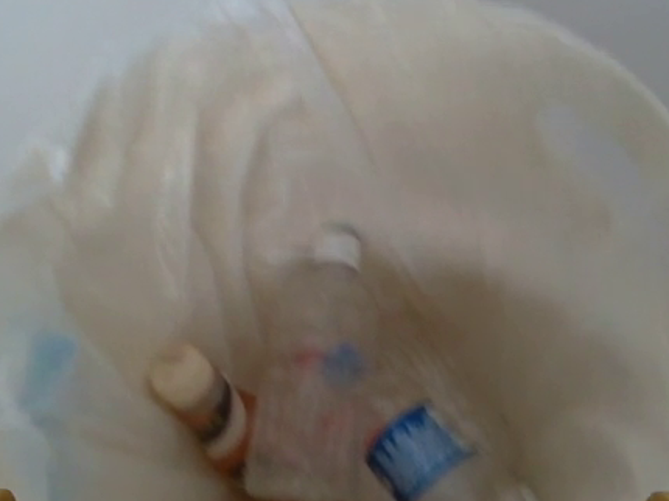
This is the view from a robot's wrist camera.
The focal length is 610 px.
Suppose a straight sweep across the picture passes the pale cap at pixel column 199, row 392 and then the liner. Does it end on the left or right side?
right
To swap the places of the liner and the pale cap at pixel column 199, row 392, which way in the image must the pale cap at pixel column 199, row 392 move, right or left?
right
